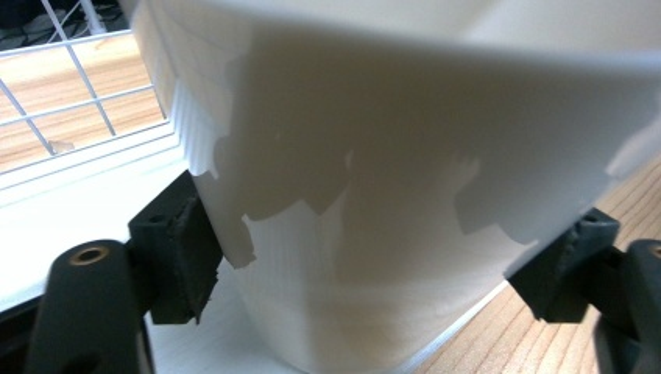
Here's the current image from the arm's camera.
What's nearer the camera in this picture, the surface at column 72, row 98 or the surface at column 549, row 278?
a. the surface at column 549, row 278
b. the surface at column 72, row 98
Answer: a.
How much farther than the surface at column 10, row 228 is the surface at column 169, row 155 from the camera?
a. 1.9 centimeters
b. 3.5 centimeters
Answer: b.
Need depth of the surface at column 67, row 262 from the camera.
a. 1.4 centimeters
b. 3.0 centimeters
c. 13.9 centimeters
d. 6.5 centimeters
Answer: d.
Identify the one closer to the camera: the surface at column 98, row 214 or the surface at column 150, row 212.
a. the surface at column 150, row 212
b. the surface at column 98, row 214
Answer: a.
If I drew a straight line from the surface at column 72, row 98 to the surface at column 150, row 212, how long would it be?
a. 45.5 centimeters
b. 73.9 centimeters
c. 28.0 centimeters
d. 17.3 centimeters
Answer: d.
